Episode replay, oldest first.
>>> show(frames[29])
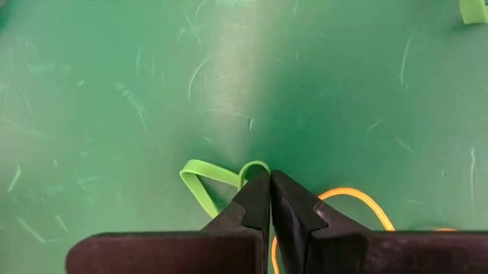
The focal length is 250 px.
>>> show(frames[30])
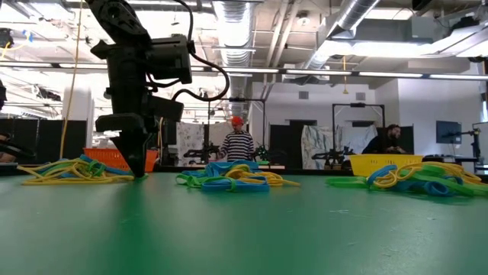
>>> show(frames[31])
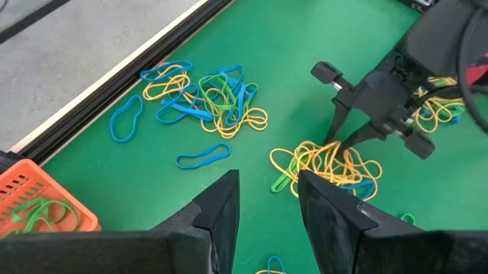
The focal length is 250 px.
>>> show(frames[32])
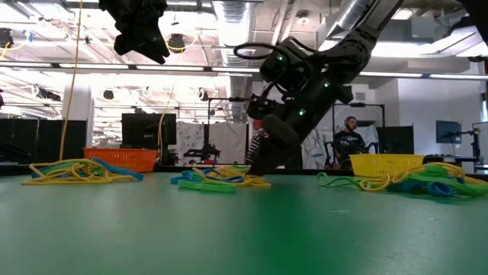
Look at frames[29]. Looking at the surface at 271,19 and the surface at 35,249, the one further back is the surface at 35,249.
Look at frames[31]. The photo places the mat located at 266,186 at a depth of 345 millimetres.
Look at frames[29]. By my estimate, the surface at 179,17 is 104 millimetres from the camera.
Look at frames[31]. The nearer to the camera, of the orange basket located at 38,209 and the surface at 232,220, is the surface at 232,220.
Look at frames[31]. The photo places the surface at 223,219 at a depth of 70 millimetres.
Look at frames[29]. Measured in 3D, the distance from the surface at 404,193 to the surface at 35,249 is 191 millimetres.
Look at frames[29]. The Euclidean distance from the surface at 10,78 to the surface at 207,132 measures 101 millimetres.
